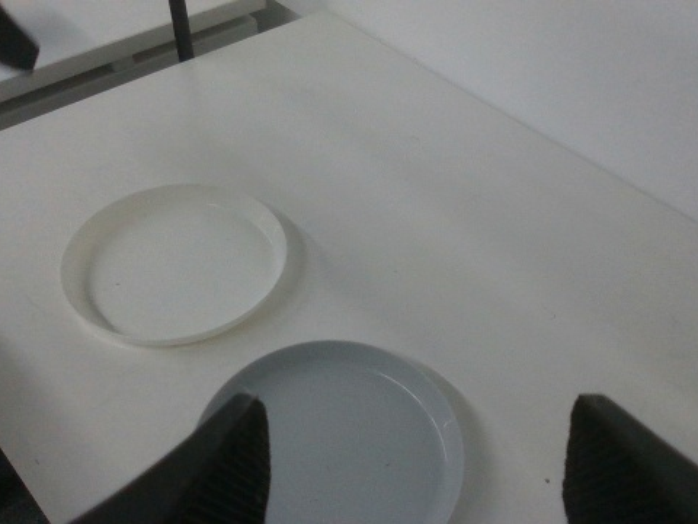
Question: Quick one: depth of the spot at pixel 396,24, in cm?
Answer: 84.1 cm

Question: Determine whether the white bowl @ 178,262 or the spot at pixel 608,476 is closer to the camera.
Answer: the spot at pixel 608,476

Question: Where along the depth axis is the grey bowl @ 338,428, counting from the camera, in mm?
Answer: 490 mm

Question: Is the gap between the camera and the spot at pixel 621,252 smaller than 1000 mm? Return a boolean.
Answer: true

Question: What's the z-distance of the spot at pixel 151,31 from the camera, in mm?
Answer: 872 mm

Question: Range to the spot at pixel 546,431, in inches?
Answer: 19.4 in

